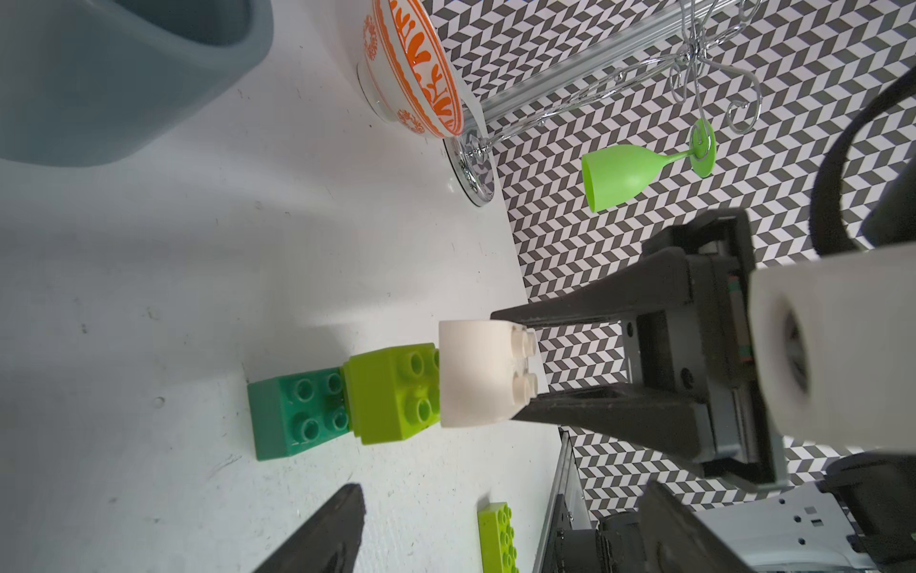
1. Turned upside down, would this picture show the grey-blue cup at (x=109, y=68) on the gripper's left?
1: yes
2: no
2
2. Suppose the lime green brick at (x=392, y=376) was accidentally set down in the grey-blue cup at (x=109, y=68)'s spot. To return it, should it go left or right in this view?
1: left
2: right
2
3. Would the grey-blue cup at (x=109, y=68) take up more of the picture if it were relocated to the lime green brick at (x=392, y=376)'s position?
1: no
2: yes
1
